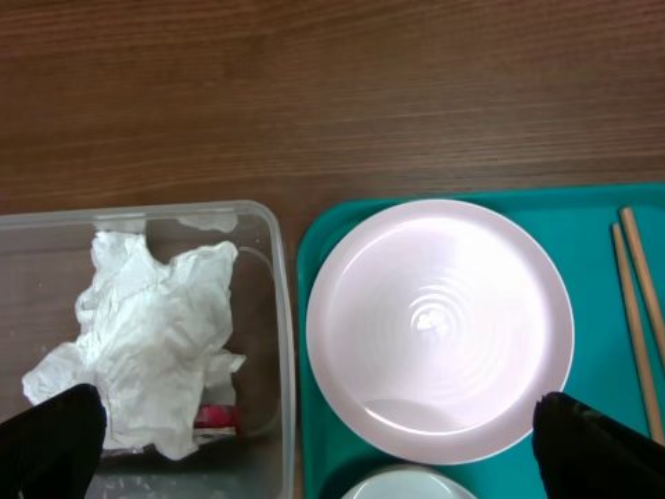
The white bowl @ (441, 340) is located 0.26 metres from the end effector's fingertips.
